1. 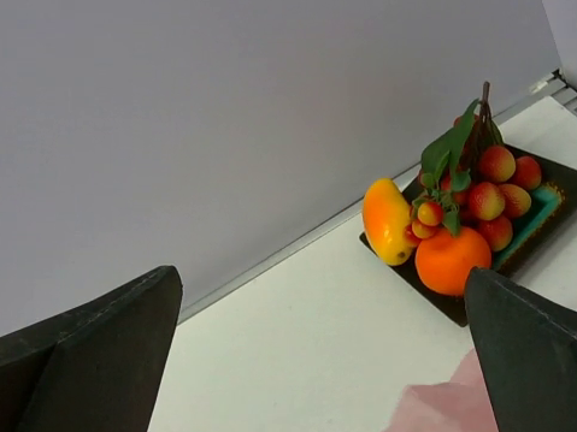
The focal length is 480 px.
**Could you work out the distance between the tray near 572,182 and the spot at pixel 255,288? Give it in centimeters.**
44.8 cm.

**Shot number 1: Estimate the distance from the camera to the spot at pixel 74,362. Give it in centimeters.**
9.1 cm.

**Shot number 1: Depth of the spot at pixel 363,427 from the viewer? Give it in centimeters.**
47.3 cm.

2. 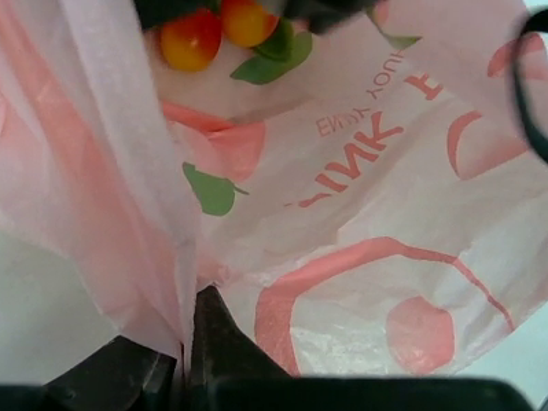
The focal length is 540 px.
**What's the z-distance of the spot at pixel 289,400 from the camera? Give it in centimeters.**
3.4 cm.

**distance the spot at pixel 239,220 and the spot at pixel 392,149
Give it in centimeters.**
8.4 cm.

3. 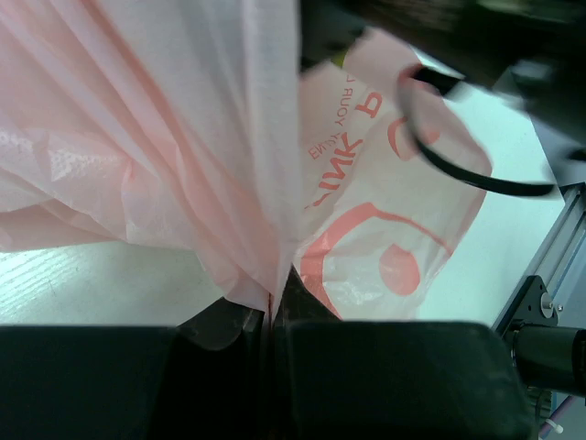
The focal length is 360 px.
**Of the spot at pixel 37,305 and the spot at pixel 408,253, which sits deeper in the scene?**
The spot at pixel 408,253.

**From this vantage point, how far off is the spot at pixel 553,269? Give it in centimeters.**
45.0 cm.

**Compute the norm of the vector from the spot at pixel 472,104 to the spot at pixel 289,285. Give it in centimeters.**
39.0 cm.

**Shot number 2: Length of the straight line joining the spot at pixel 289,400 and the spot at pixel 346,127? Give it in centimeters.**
21.7 cm.

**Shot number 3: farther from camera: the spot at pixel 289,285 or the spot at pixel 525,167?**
The spot at pixel 525,167.

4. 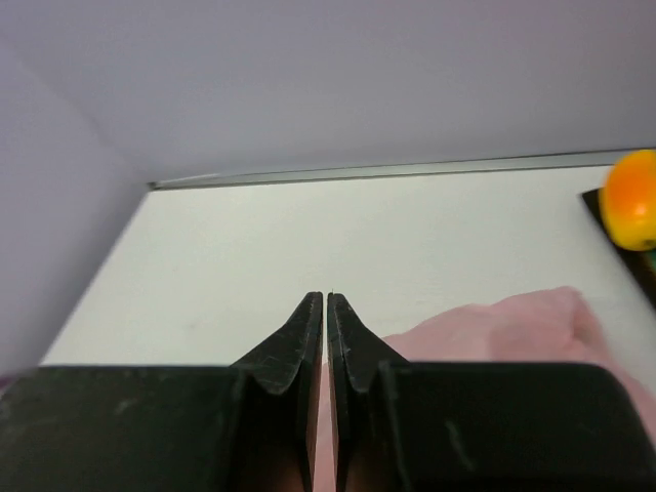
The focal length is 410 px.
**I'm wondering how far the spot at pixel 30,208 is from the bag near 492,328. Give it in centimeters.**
77.1 cm.

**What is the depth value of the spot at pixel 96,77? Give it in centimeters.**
69.6 cm.

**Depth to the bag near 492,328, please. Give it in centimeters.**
43.5 cm.

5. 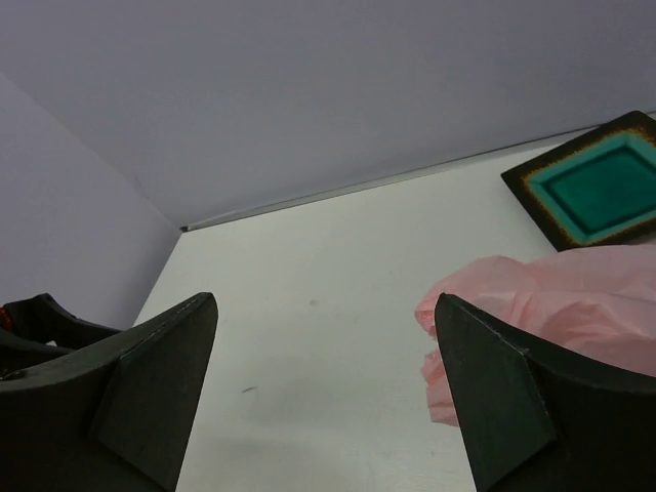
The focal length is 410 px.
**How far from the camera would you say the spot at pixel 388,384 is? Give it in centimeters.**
51.7 cm.

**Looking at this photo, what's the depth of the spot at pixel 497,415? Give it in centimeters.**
9.3 cm.

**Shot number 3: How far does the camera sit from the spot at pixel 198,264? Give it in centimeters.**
21.0 cm.

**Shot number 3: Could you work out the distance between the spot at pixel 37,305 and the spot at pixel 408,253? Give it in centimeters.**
25.8 cm.

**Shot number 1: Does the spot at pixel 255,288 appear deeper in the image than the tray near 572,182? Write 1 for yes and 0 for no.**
1

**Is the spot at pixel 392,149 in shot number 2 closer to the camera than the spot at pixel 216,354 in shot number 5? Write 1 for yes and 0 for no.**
1

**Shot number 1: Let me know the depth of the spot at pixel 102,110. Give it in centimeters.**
56.1 cm.

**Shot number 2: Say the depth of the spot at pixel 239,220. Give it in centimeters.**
21.4 cm.

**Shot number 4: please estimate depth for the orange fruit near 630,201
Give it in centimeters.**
40.8 cm.

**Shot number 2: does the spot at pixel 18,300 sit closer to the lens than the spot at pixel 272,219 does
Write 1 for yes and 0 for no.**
1

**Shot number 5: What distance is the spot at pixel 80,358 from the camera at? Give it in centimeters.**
8.6 cm.

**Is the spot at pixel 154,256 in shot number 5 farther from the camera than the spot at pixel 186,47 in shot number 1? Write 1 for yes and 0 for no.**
1

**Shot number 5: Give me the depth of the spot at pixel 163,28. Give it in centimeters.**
66.8 cm.

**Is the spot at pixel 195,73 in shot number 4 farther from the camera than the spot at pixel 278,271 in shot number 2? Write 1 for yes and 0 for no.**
1

